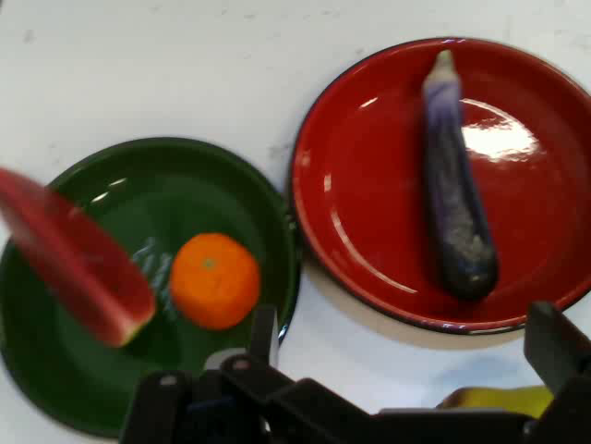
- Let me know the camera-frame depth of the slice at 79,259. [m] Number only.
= 0.368
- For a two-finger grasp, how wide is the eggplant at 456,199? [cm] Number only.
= 3.6
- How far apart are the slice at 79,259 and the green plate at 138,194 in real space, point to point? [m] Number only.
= 0.102
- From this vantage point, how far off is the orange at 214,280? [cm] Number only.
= 37.9
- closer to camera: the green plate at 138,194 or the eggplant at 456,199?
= eggplant
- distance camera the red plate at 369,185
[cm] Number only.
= 44.6
